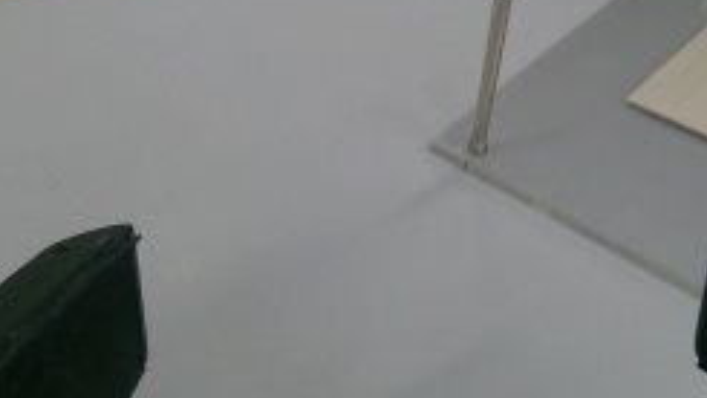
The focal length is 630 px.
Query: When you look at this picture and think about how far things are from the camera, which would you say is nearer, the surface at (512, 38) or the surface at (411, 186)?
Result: surface at (411, 186)
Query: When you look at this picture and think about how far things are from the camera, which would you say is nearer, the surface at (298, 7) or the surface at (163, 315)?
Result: surface at (163, 315)
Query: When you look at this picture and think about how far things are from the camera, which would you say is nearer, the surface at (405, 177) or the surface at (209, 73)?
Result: surface at (405, 177)
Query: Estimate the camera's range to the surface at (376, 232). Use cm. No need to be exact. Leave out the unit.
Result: 23
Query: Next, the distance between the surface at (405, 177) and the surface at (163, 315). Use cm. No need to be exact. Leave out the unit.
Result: 10
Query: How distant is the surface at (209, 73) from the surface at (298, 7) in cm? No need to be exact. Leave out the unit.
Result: 7
